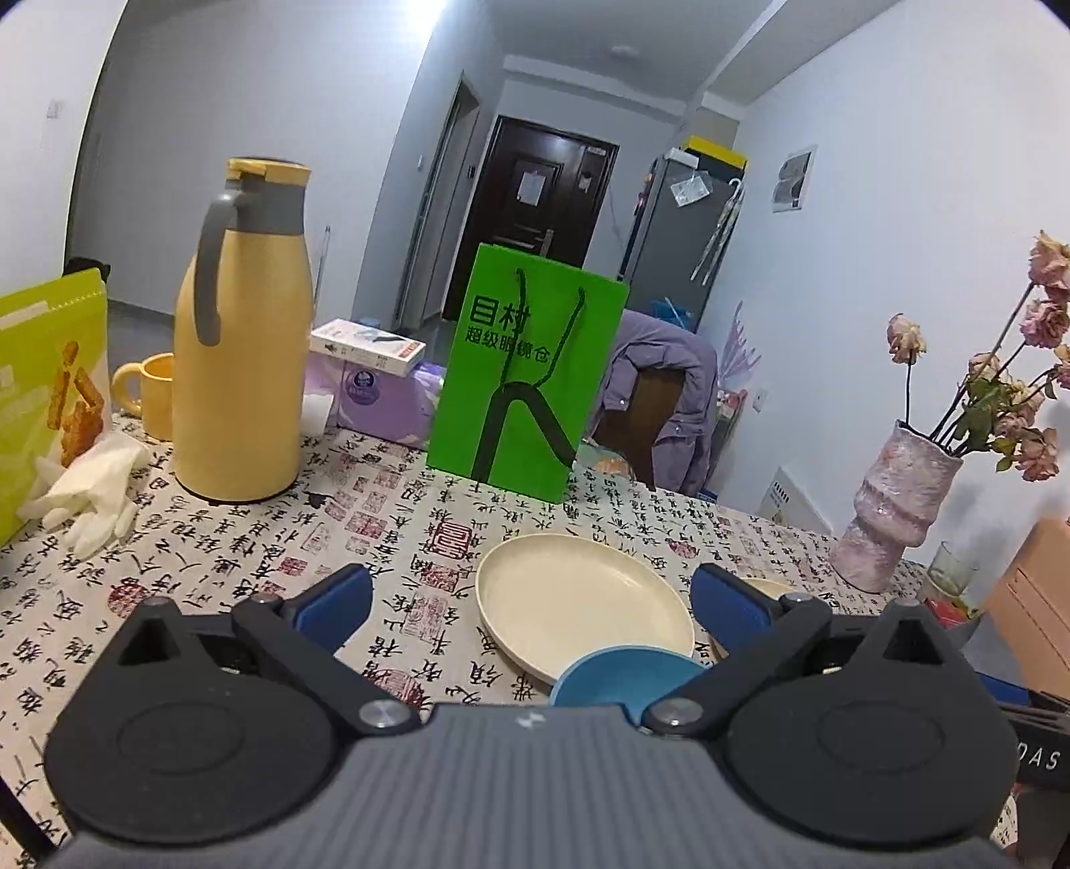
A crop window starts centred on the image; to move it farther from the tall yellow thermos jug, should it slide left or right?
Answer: right
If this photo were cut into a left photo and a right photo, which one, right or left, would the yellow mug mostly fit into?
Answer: left
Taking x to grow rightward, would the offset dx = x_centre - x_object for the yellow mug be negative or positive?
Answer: positive
